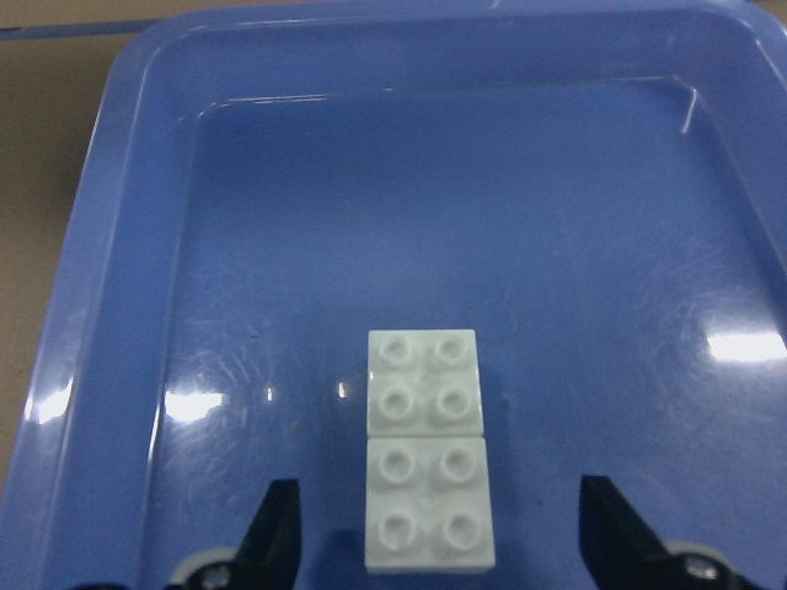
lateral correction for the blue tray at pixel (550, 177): Right 1.9 in.
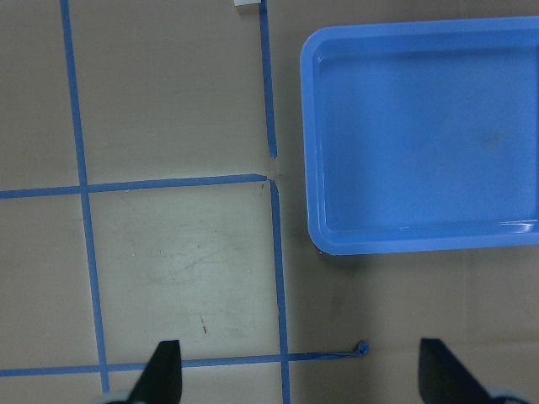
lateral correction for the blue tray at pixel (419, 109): Right 6.7 in.
